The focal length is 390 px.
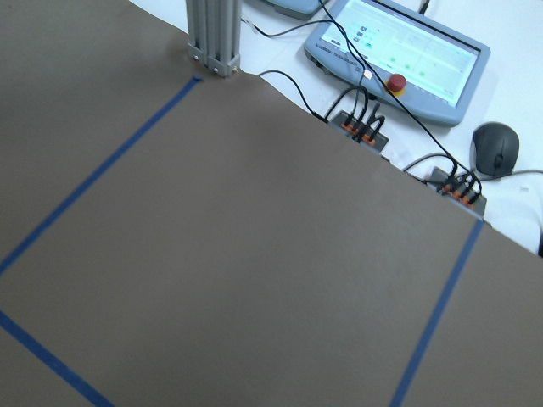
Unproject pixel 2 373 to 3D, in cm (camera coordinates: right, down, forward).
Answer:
(-24.5, 15.5, 35.3)

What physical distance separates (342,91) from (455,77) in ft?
0.663

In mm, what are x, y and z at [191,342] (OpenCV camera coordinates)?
(-80, 137, 384)

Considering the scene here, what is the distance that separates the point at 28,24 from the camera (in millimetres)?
534

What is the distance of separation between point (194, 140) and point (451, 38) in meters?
0.549

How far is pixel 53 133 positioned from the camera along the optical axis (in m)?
0.466

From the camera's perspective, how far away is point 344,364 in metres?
0.393

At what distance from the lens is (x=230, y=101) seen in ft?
1.699

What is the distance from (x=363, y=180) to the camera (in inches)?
19.32

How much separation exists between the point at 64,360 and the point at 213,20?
1.289 feet

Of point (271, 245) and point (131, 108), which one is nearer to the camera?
point (271, 245)

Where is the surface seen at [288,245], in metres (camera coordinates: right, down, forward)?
(0.018, 0.049, 0.441)

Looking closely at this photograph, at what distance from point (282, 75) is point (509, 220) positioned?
43.9 cm

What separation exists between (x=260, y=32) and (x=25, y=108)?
42.3cm

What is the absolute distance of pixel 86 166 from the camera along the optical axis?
0.453 metres

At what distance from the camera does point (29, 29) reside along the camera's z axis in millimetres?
531

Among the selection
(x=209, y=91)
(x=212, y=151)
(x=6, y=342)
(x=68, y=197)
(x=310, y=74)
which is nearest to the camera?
(x=6, y=342)

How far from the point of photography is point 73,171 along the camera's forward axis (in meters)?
0.448

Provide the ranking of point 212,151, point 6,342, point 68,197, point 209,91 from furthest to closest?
point 209,91 > point 212,151 > point 68,197 > point 6,342

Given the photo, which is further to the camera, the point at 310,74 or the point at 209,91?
the point at 310,74

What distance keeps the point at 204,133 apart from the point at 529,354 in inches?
17.54

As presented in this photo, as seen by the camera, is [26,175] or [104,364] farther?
[26,175]

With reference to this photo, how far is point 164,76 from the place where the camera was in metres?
0.522
